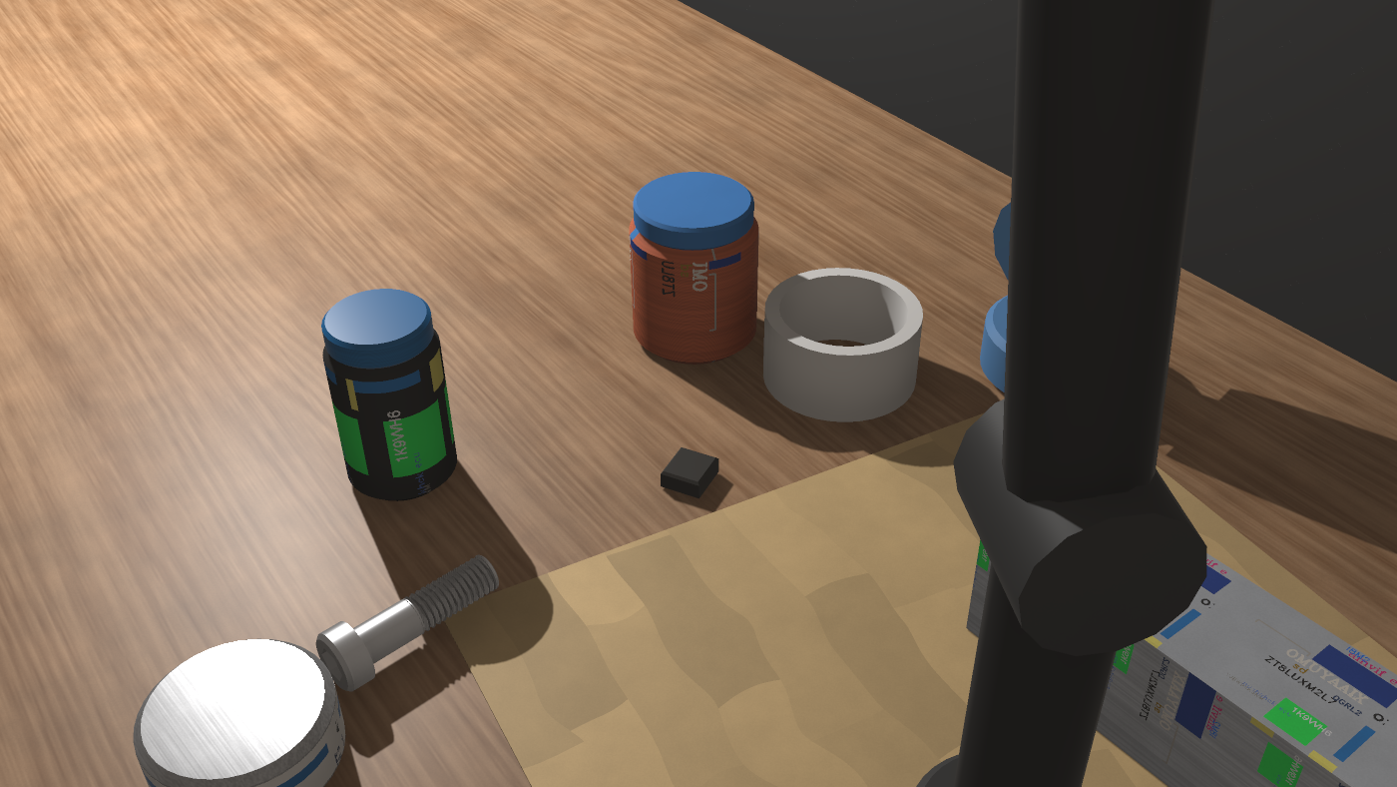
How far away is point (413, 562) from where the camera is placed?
2.335 ft

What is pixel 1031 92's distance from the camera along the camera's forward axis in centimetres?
34.2

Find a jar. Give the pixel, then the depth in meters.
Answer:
(694, 267), 0.800 meters

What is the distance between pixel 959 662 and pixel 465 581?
9.50 inches

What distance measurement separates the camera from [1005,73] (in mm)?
1138

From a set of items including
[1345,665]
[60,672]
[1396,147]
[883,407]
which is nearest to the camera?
[1345,665]

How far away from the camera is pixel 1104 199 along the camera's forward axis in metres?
0.345

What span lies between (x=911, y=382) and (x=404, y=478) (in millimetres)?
300

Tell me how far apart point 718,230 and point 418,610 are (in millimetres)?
282

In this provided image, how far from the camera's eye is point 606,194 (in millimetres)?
1024

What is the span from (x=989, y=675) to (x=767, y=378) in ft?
1.216

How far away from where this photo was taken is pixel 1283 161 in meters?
0.950

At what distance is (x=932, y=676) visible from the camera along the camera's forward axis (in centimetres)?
64.7

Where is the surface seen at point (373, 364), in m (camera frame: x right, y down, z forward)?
(-0.164, -0.015, 0.690)

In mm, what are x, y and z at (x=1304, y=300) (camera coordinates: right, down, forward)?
(432, -67, 976)

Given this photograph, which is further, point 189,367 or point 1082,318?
point 189,367

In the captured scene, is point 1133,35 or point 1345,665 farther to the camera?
point 1345,665

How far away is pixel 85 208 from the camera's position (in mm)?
1013
